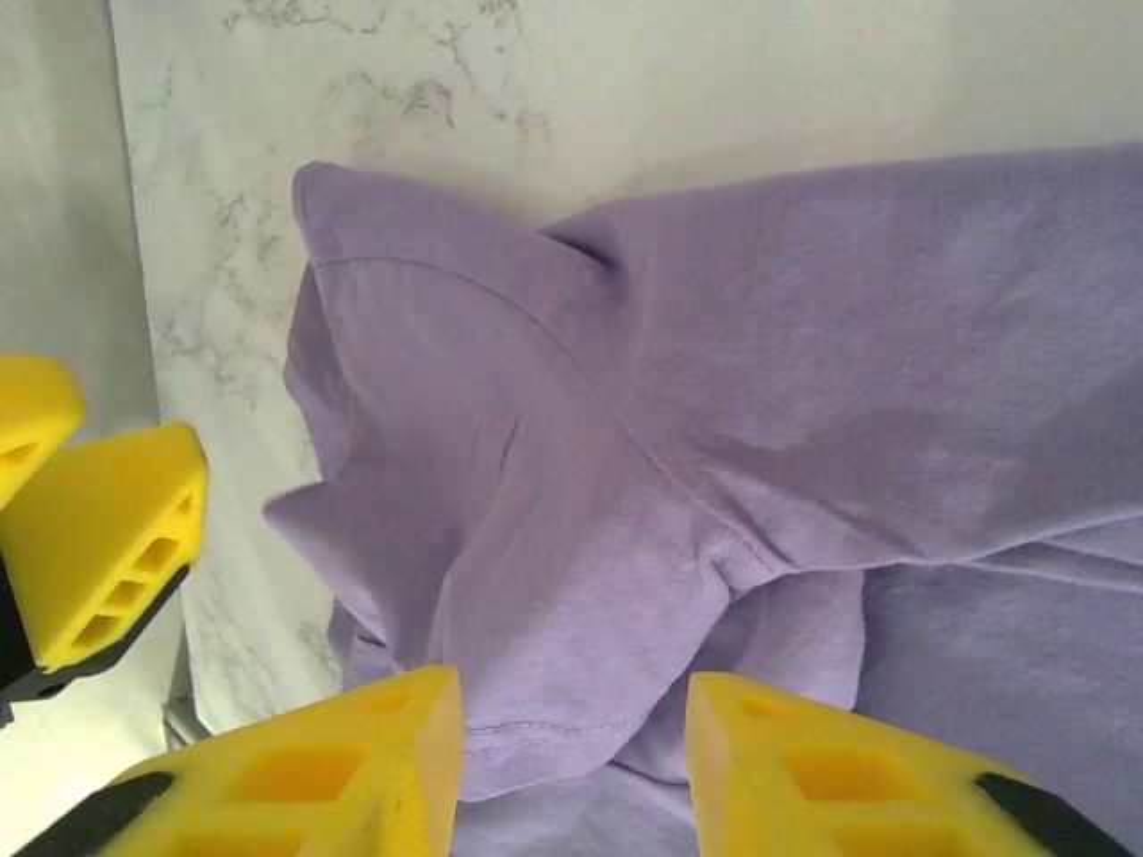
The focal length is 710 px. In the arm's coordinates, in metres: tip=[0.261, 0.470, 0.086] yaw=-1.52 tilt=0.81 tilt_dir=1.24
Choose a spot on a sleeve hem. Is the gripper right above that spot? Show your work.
Sleeve hem: at (572, 723)
Where the gripper would land: (781, 593)
Error right in the image ≈ -0.038 m
Error up in the image ≈ -0.036 m
Image right, in the arm's axes = (cos(yaw), sin(yaw)) = (cos(-1.52), sin(-1.52)) = (0.051, -0.999)
Image up, in the arm's axes = (-sin(yaw), cos(yaw)) = (0.999, 0.051)
Move = error right × image right + error up × image up = -0.038 × (0.051, -0.999) + (-0.036) × (0.999, 0.051) = (-0.038, 0.036) m
New position = tip + move = (0.261, 0.470) + (-0.038, 0.036) = (0.223, 0.506) m
Length of the move = √((-0.038)² + 0.036²) = 0.052 m
Lined up (within 0.02 m)? 0.052 ≥ 0.02, so no
